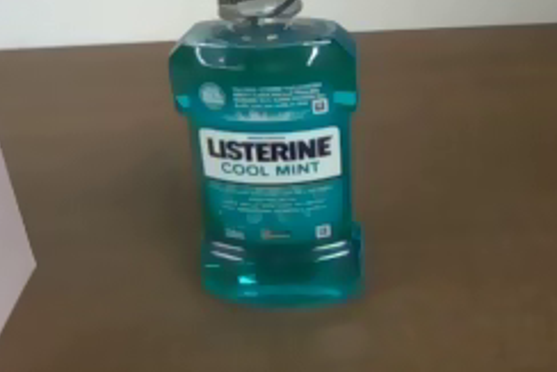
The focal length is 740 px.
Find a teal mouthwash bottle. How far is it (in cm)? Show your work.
Position in the image: (263, 65)
Edges: (184, 116), (356, 111)
Apparent size = sqrt((356 - 184)^2 + (116 - 111)^2) = 172 px
Physical size: about 7.3 cm
Depth = focal length * physical size / apparent size = 740 * 7.3 / 172 = 31.4 cm
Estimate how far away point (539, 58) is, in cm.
58.2
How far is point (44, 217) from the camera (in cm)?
41.9
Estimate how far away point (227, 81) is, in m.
0.30
